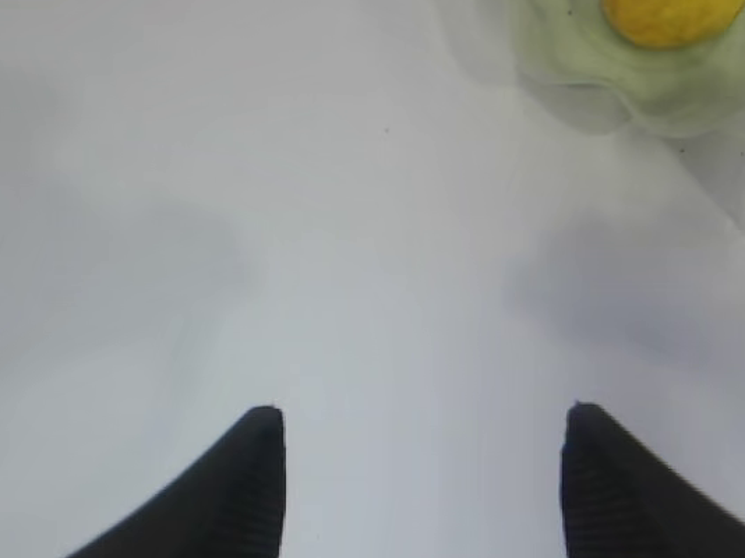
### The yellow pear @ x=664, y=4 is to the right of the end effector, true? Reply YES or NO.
YES

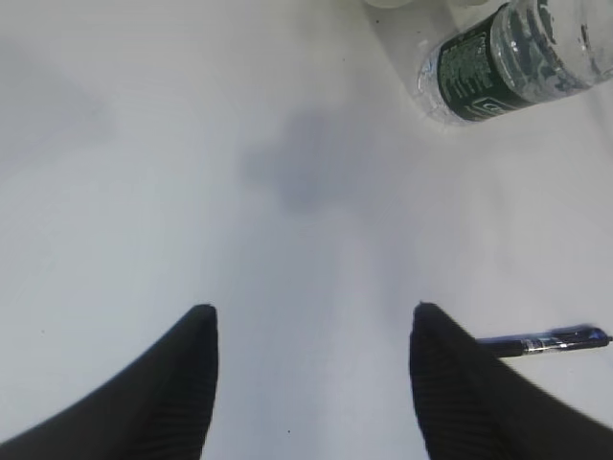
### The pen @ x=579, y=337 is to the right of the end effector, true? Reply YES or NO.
YES

